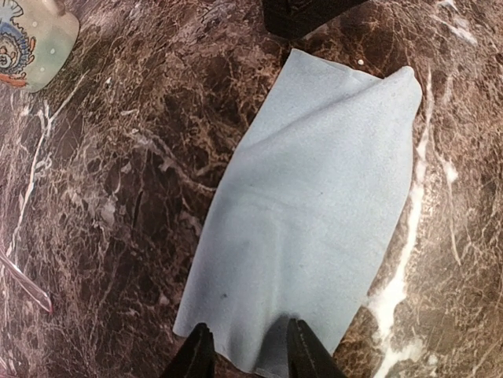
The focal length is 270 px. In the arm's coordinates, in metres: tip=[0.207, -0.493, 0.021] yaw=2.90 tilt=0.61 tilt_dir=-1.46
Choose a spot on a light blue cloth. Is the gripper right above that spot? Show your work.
Light blue cloth: at (310, 198)
Where the gripper would land: (253, 329)
Gap right in the picture ≈ 0.022 m
Gap up in the picture ≈ 0.051 m
Picture right, in the arm's axes = (cos(yaw), sin(yaw)) = (cos(2.90), sin(2.90)) = (-0.971, 0.239)
Picture up, in the arm's axes = (-sin(yaw), cos(yaw)) = (-0.239, -0.971)
Move = gap right × picture right + gap up × picture up = 0.022 × (-0.971, 0.239) + 0.051 × (-0.239, -0.971) = (-0.034, -0.044) m
Goal = tip + move = (0.207, -0.493) + (-0.034, -0.044) = (0.173, -0.537) m
Distance to move = √((-0.034)² + (-0.044)²) = 0.056 m
Lined up (within 0.02 m)? 0.056 ≥ 0.02, so no
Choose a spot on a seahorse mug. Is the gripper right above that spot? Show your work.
Seahorse mug: at (39, 31)
Where the gripper would land: (253, 329)
Gap right in the picture ≈ -0.133 m
Gap up in the picture ≈ 0.164 m
Picture right, in the arm's axes = (cos(yaw), sin(yaw)) = (cos(2.90), sin(2.90)) = (-0.971, 0.239)
Picture up, in the arm's axes = (-sin(yaw), cos(yaw)) = (-0.239, -0.971)
Move = gap right × picture right + gap up × picture up = -0.133 × (-0.971, 0.239) + 0.164 × (-0.239, -0.971) = (0.090, -0.191) m
Goal = tip + move = (0.207, -0.493) + (0.090, -0.191) = (0.297, -0.684) m
Distance to move = √(0.090² + (-0.191)²) = 0.211 m
Lined up (within 0.02 m)? 0.211 ≥ 0.02, so no
